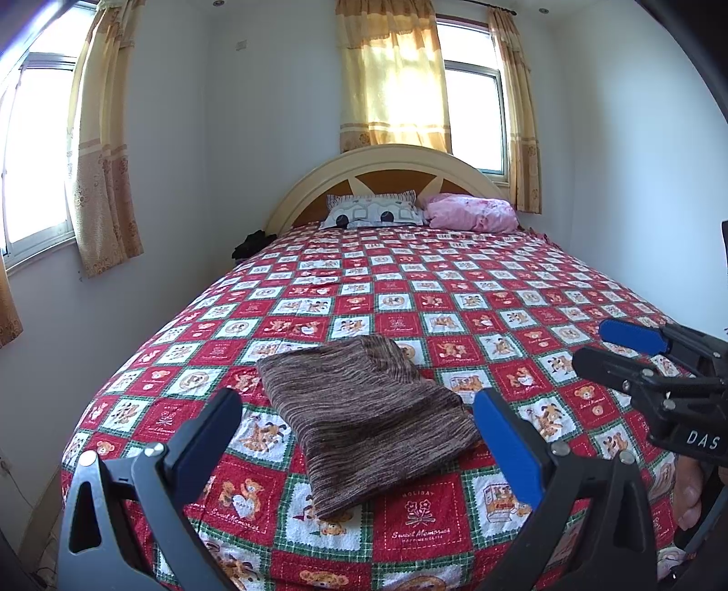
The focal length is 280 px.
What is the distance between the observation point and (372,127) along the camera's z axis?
1.518m

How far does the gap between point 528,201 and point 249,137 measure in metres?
2.014

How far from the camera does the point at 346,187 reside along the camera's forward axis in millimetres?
1668

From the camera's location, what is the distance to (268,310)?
1.975 ft

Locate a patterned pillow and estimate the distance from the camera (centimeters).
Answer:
(373, 212), 149.3 centimeters

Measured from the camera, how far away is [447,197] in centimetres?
152.9

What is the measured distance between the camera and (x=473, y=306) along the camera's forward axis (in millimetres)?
572

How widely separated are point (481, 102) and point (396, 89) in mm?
605

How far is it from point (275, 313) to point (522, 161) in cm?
187.6

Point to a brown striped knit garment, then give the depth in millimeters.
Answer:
[369, 418], 274 millimeters

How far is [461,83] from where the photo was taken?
1.356 m

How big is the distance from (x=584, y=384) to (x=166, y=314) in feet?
5.533

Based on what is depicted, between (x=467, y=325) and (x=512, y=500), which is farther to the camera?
(x=467, y=325)

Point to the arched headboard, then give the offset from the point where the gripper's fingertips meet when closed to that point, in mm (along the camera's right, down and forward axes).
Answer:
(387, 159), offset (204, -990, 1452)

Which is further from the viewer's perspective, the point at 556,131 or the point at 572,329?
the point at 556,131

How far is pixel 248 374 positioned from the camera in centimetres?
39.5

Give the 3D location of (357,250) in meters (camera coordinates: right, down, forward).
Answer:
(0.008, -0.228, 1.051)

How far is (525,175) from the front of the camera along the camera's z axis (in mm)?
1500

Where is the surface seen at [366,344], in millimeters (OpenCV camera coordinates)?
(16, 50, 404)

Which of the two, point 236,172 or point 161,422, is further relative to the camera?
point 236,172
